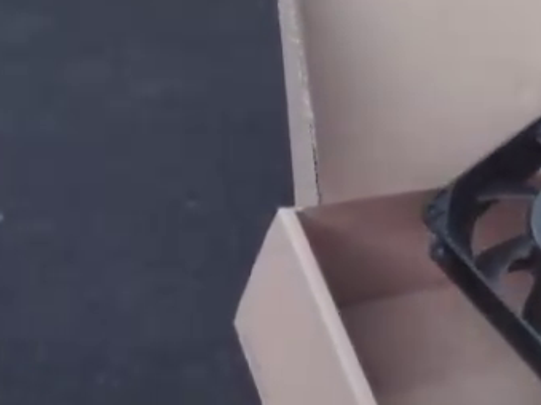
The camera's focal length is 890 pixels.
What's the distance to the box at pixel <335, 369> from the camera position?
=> 302 millimeters
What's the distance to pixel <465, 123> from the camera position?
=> 357 millimeters
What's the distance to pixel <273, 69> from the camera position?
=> 508 millimeters
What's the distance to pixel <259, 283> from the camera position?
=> 362 millimeters
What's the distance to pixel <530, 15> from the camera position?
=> 370 millimeters
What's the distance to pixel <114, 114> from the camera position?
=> 457 millimeters
